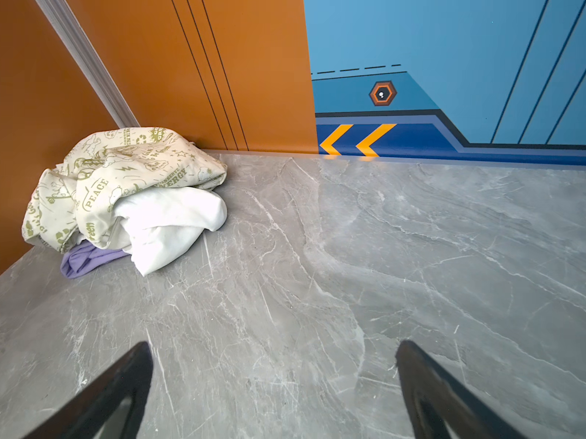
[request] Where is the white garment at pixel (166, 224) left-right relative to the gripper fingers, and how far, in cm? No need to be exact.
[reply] left by 17 centimeters
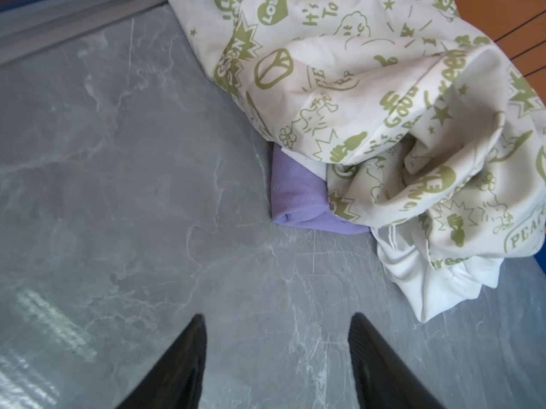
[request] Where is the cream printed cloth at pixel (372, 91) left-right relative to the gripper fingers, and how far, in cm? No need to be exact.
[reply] right by 6 centimeters
